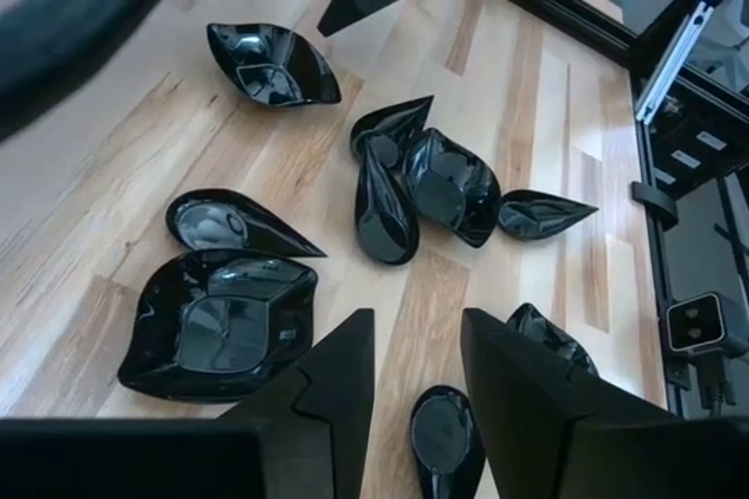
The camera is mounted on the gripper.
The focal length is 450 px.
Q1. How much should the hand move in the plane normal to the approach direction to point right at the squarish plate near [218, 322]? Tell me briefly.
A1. Move 9.3 centimetres left and 5.6 centimetres down.

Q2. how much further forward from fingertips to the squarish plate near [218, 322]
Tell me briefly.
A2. 10.6 centimetres more.

